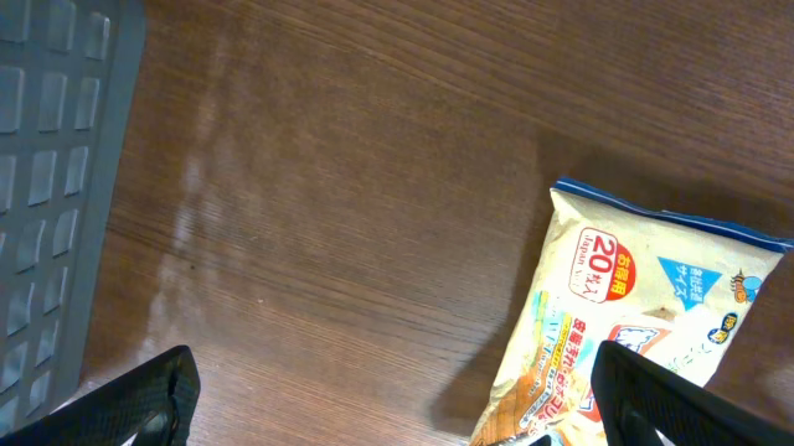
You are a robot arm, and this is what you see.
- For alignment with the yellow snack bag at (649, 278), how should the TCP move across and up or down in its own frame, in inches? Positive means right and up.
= (5.3, -1.9)
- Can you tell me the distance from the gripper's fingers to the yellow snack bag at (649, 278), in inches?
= 7.1
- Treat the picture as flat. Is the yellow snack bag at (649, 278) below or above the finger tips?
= above
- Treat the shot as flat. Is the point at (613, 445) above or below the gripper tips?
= below
